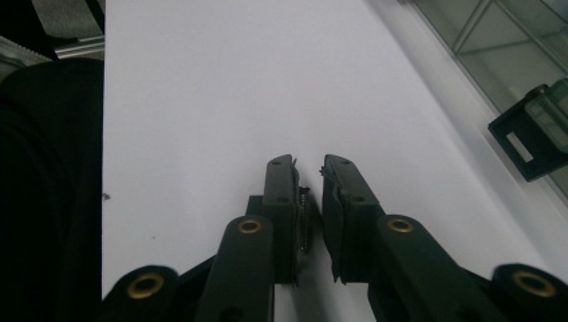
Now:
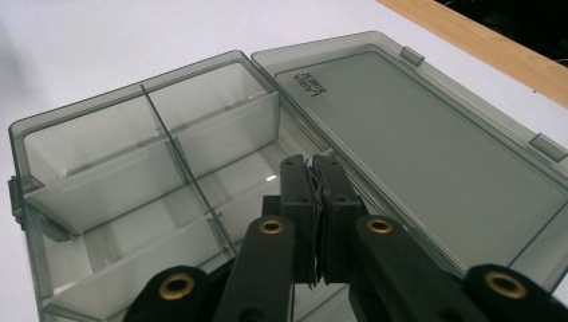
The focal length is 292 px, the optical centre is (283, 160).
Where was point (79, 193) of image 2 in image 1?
out of view
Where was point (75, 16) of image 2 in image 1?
out of view
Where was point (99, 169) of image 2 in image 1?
out of view
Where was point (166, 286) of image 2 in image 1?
on the gripper
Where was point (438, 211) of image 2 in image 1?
out of view
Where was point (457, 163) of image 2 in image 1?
out of view
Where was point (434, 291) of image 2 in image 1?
on the gripper
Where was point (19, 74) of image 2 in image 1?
out of view
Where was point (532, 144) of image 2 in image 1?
out of view
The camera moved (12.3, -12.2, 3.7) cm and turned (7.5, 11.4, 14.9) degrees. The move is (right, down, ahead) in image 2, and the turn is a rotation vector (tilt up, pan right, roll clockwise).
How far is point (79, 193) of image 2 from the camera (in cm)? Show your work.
In image 1: out of view, so can't triangulate
Estimated depth ≈ 13.5 cm
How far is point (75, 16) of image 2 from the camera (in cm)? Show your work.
In image 1: out of view, so can't triangulate
Estimated depth ≈ 28.2 cm
